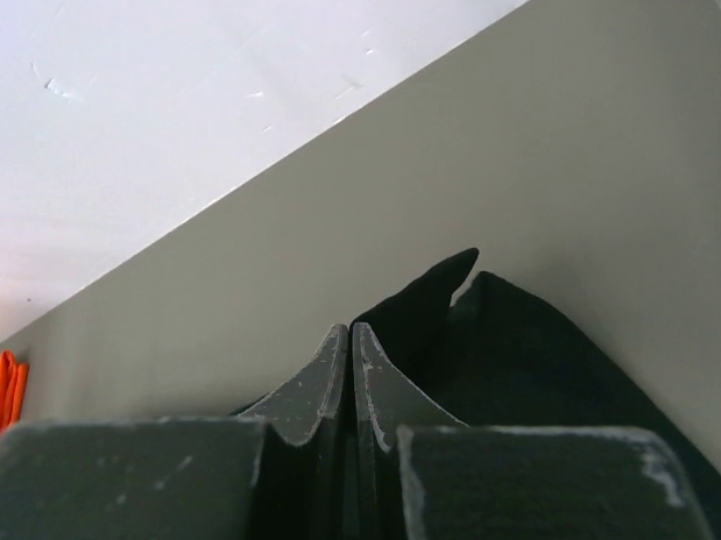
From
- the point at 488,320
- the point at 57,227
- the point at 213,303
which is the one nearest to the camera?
the point at 488,320

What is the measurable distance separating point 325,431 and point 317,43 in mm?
307

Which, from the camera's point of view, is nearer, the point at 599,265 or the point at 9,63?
the point at 599,265

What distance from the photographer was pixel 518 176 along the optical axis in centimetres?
26.7

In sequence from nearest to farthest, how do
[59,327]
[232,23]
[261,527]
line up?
[261,527] < [232,23] < [59,327]

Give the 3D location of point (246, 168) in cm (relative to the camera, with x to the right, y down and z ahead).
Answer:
(-10.7, -9.6, 43.0)

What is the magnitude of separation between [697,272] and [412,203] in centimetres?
16.6

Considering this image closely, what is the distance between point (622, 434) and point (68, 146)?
0.46m

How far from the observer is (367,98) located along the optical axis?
363 mm

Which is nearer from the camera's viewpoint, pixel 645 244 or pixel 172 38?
pixel 645 244

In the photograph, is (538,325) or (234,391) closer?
(538,325)

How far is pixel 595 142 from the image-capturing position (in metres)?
0.24

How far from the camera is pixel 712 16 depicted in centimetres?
22.6

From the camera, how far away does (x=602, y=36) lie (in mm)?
257

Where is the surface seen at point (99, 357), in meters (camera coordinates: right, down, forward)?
(-0.313, 0.106, 0.545)

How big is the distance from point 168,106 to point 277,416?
346 mm

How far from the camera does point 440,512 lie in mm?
30

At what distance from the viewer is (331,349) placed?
0.387 ft

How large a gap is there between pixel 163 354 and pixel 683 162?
0.45 meters

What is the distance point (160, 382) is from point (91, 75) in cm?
27.7

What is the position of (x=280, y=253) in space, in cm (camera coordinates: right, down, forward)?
(-6.7, -1.4, 38.4)

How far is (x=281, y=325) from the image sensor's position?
35.8 cm

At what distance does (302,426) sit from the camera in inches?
2.86
